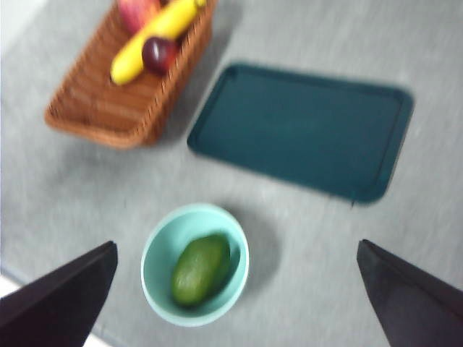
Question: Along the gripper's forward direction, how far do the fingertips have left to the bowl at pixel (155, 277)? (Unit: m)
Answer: ~0.189 m.

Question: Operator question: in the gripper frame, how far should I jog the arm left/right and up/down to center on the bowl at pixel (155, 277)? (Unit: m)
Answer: Left 0.090 m, then down 0.165 m.

